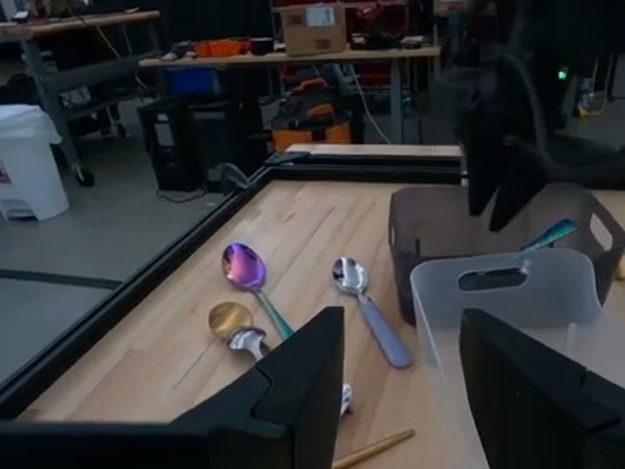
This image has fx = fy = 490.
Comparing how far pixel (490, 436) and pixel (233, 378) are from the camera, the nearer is pixel (490, 436).
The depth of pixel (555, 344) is 38 centimeters.
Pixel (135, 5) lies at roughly 389 centimeters from the camera.
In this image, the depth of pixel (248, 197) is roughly 73 centimeters.
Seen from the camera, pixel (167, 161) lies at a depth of 322 centimeters.
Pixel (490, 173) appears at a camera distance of 40 centimeters.
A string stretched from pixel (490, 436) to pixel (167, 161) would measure 331 centimeters.
